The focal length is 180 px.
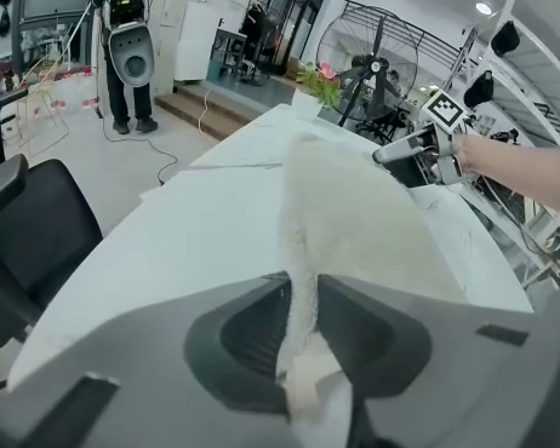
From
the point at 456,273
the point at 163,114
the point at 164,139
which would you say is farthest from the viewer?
the point at 163,114

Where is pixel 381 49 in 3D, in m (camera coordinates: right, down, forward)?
(0.647, -1.130, 0.739)

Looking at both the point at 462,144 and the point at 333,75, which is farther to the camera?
the point at 333,75

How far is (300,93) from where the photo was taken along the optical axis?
1.259ft

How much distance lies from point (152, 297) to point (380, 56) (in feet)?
4.919

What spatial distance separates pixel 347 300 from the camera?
85 millimetres

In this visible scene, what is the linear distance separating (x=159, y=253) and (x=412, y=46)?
164.2 centimetres

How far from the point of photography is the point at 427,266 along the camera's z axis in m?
0.179

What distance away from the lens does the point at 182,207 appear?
153 millimetres

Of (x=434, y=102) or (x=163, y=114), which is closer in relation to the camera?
(x=434, y=102)

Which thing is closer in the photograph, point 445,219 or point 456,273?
point 456,273

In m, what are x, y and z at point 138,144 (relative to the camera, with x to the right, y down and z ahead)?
(-1.233, -0.616, 1.286)

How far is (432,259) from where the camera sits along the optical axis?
0.614ft

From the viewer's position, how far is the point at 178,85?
1888 mm

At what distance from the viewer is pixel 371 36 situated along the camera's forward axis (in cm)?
70.9

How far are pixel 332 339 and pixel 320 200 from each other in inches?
5.73

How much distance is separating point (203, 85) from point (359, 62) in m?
2.247

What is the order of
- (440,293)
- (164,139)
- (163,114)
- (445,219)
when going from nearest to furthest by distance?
(440,293), (445,219), (164,139), (163,114)

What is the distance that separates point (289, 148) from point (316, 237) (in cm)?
17.4

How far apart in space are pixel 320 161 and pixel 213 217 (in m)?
0.188

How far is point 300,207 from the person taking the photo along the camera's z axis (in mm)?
191

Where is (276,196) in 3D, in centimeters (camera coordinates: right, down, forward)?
(-0.4, -3.0, 19.8)

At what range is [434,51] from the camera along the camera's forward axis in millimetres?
2951
